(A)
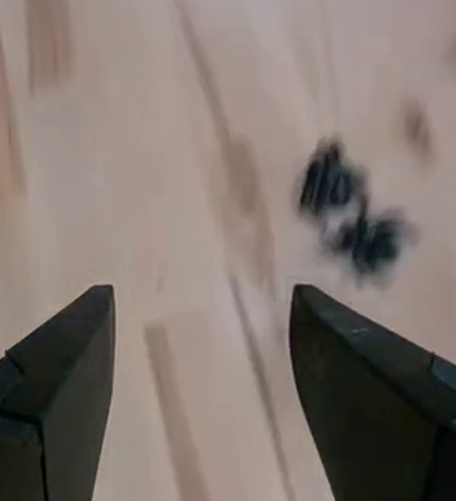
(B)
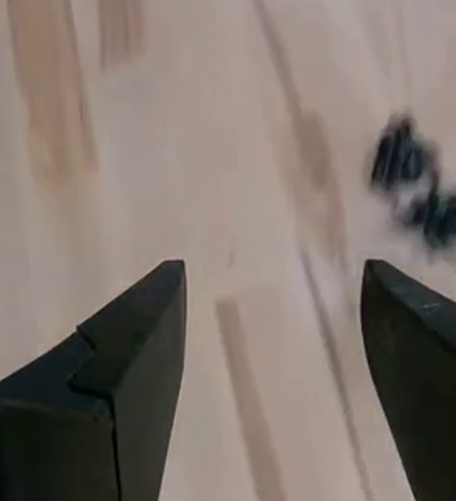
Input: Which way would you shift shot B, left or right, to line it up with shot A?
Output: left
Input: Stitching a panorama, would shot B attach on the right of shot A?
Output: no
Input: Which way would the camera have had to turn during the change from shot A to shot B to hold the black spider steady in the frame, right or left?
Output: right
